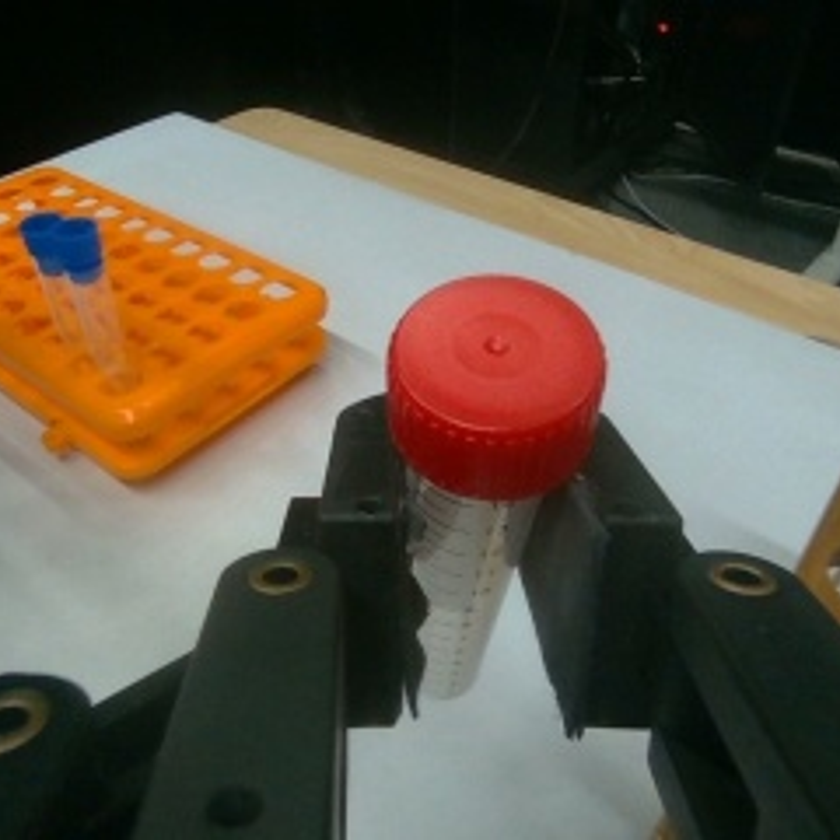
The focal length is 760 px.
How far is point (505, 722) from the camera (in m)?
0.25
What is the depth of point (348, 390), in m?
0.38
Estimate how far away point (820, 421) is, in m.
0.35
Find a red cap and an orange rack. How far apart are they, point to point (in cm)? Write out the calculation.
Red cap: at (498, 365), depth ~ 7.2 cm
Orange rack: at (218, 309), depth ~ 34.7 cm
Offset across the image ~ 9.9 cm
Depth offset = 34.7 - 7.2 = 27.5 cm
Total distance = sqrt(offset across the image**2 + depth offset**2) = sqrt(9.9**2 + 27.5**2) = 29.2 cm
